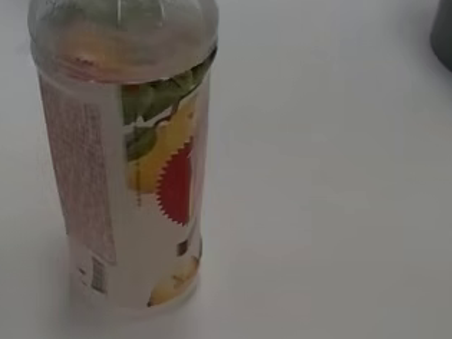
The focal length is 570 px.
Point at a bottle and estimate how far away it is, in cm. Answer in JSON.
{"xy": [124, 40], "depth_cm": 17.8}
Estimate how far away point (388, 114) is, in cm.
41.4
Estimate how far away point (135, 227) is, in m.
0.24
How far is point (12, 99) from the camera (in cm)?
40.3
